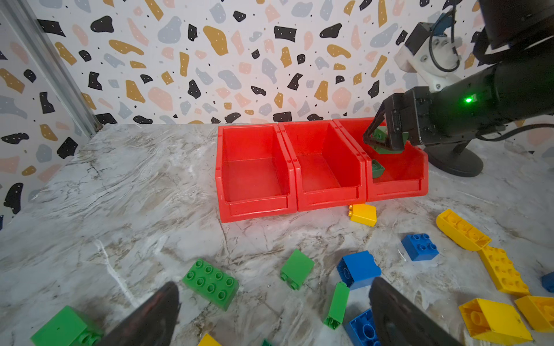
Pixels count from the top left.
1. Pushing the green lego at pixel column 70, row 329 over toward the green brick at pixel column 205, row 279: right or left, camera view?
right
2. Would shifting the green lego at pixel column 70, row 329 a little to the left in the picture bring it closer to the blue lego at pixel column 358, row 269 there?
no
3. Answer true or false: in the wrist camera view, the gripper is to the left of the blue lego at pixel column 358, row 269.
true
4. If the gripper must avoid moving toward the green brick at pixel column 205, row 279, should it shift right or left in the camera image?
right
